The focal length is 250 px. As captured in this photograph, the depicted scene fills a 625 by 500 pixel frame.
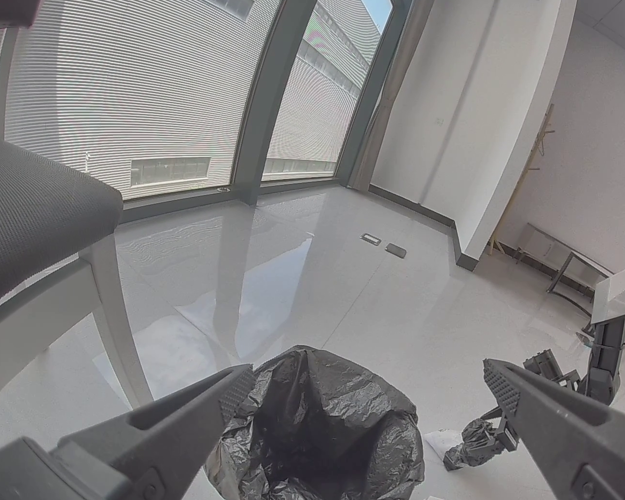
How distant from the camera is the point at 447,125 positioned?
223.9 cm

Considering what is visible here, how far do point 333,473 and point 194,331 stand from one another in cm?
47.2

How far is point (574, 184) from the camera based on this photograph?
1.610 m

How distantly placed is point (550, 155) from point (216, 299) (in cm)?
297.9

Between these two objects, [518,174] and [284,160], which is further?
[284,160]

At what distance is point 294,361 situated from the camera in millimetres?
329

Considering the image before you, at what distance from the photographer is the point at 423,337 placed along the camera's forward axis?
0.793 m

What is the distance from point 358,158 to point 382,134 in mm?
367

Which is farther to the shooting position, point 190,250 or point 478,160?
point 478,160

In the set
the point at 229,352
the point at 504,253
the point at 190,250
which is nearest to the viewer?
the point at 229,352

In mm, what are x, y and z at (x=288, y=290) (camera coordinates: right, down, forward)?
(-82, 137, 857)

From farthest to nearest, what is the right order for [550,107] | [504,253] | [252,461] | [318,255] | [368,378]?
[504,253] → [550,107] → [318,255] → [368,378] → [252,461]

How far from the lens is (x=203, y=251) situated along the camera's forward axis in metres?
0.914

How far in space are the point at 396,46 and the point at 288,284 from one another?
2568mm

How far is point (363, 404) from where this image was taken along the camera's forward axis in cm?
28.7

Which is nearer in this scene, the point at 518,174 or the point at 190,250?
the point at 190,250

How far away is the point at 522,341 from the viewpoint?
2.828 feet

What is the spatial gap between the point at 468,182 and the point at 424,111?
3.053 feet

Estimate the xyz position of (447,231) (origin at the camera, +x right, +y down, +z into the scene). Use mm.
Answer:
(1346, -186, 2268)

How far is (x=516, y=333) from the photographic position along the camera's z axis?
91.6 cm

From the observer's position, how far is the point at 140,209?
36.21 inches

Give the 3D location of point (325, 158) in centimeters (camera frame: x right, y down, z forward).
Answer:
(10.3, -87.6, 230.3)

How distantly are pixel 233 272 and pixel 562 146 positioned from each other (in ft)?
9.852
